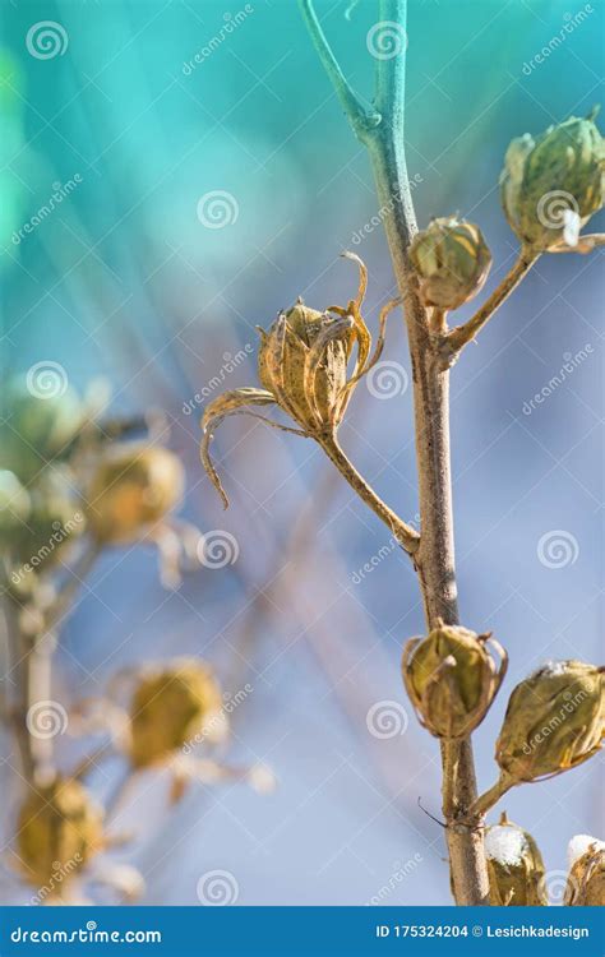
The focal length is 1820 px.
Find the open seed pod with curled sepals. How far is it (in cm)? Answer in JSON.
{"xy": [304, 370], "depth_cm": 35.5}
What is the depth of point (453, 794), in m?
0.33
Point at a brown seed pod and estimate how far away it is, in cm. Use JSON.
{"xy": [452, 679], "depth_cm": 32.3}
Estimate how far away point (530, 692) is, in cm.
33.6
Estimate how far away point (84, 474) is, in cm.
48.5
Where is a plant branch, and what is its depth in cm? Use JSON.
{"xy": [370, 495], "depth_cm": 35.0}
